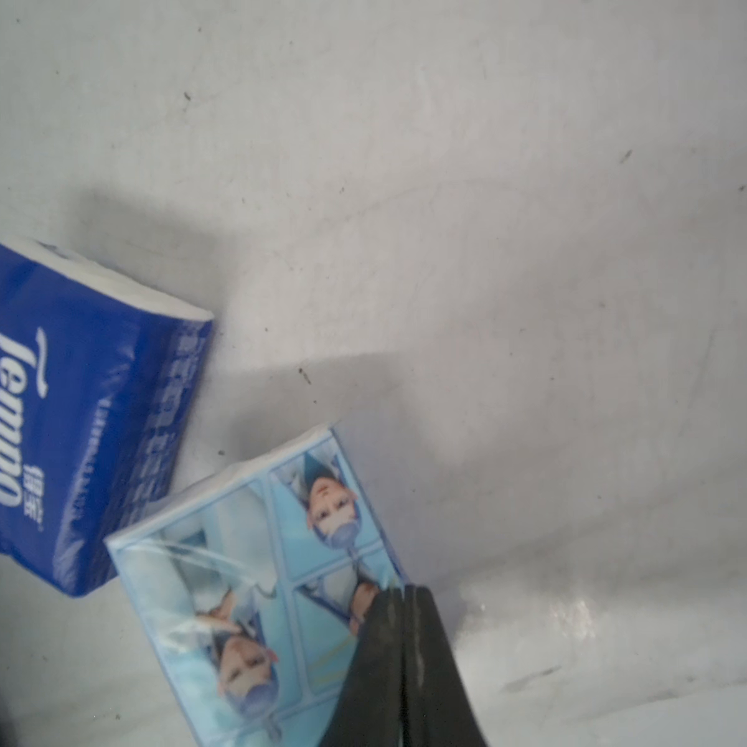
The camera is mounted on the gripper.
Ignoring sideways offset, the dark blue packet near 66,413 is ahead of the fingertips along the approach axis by 2.1 centimetres.
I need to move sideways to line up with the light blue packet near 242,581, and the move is 3.2 centimetres to the left.
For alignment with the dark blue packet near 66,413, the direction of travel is left.
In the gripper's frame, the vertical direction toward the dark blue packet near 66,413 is up.
